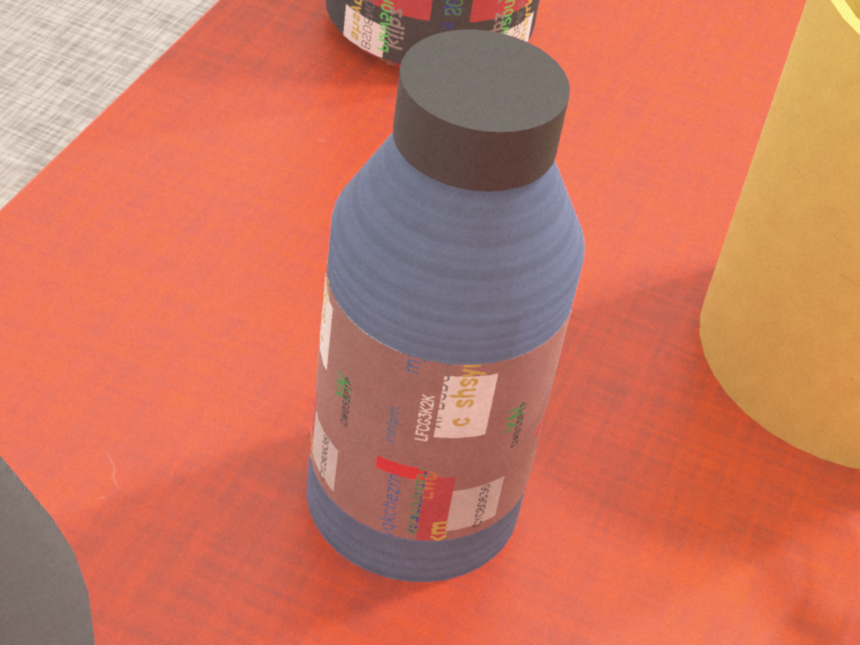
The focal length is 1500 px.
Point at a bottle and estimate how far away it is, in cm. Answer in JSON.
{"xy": [444, 312], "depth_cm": 26.9}
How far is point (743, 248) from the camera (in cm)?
35.9
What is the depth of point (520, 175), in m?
0.260
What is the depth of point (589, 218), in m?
0.419
